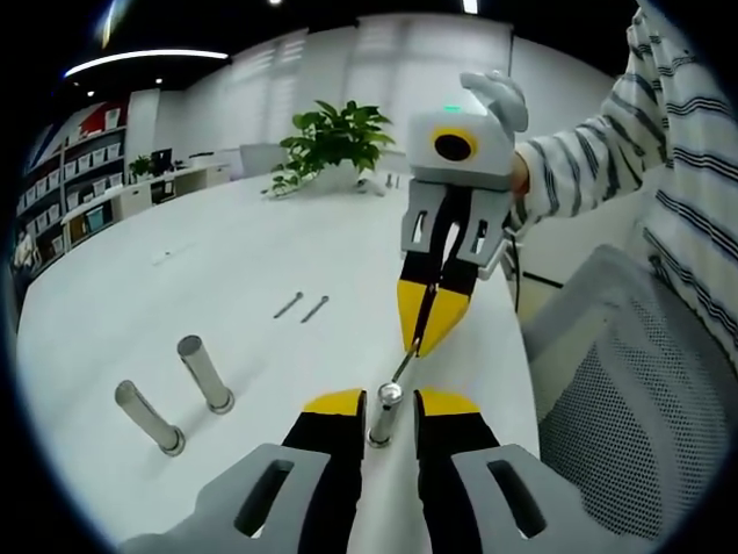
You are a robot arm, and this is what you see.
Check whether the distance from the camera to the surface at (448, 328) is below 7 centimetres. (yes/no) no
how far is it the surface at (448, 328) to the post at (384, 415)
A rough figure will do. 7 centimetres
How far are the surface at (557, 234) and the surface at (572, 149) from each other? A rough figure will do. 240 centimetres
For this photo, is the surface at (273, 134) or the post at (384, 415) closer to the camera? the post at (384, 415)
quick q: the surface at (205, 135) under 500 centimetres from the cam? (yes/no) yes
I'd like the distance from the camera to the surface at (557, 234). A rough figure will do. 189 centimetres
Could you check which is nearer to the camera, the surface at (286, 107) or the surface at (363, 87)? the surface at (363, 87)
